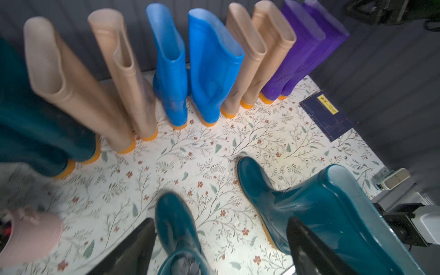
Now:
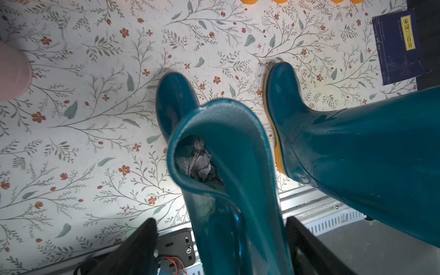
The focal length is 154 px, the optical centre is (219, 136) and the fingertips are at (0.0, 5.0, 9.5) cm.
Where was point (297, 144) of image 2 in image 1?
[273, 221]
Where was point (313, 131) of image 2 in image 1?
[278, 209]
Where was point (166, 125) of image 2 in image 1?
[164, 236]
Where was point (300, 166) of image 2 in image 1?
[284, 241]
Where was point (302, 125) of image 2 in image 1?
[270, 204]
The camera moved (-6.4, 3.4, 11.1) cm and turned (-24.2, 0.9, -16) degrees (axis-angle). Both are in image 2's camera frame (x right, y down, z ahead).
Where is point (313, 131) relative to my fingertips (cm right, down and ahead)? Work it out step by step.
Same point in image 1: (278, 209)
Lens distortion: small
Without the rotation = (278, 209) rotated by (24.2, -0.9, 16) degrees = (258, 151)
Parallax in x = 258 - 313 = -55 px
Pixels from centre = 258 - 219 = 39 px
Depth = (focal length · move right - pixels from centre · move ahead) / parallax = (154 · (-6.4) - 39 · 11.1) / (-55) = (-985.6 - 432.9) / (-55) = -1418.5 / (-55) = 25.8 cm
Right of the camera ≈ 15.6 cm
Down from the camera ≈ -0.8 cm
From the fingertips = (right, down, depth) - fingertips = (15.6, -0.8, 25.8) - (0.0, 5.0, 9.5) = (15.6, -5.8, 16.3) cm
Between the fingers? no
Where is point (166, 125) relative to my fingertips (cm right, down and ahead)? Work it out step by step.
Same point in image 1: (164, 236)
Lens distortion: small, but non-square pixels can throw off triangulation
Depth by eye ≈ 27.3 cm
Right of the camera = (x - centre x) · depth / focal length = (166 - 219) · 27.3 / 154 = -9.4 cm
Down from the camera = (y - centre y) · depth / focal length = (125 - 136) · 27.3 / 154 = -2.0 cm
From the fingertips = (right, down, depth) - fingertips = (-9.4, -2.0, 27.3) - (0.0, 5.0, 9.5) = (-9.4, -7.0, 17.8) cm
Between the fingers? no
